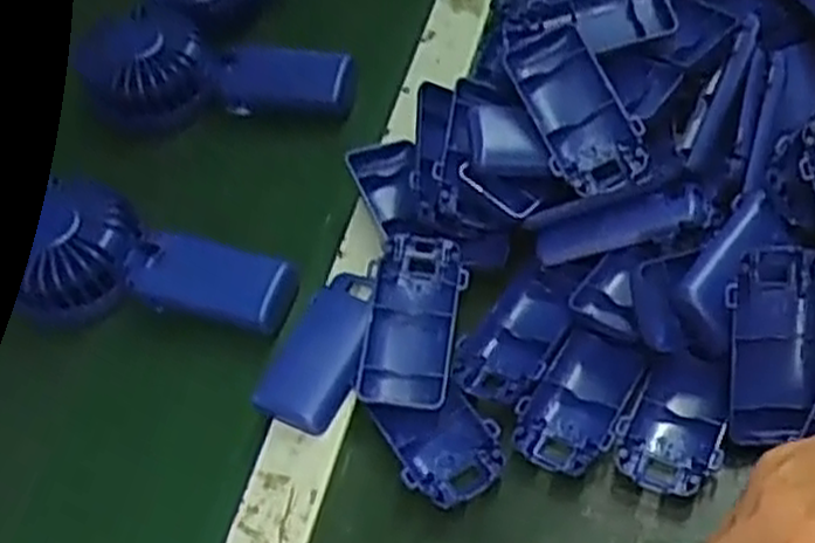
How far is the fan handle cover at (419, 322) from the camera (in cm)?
48.6
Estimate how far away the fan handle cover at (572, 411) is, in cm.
47.0
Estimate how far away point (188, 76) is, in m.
0.57
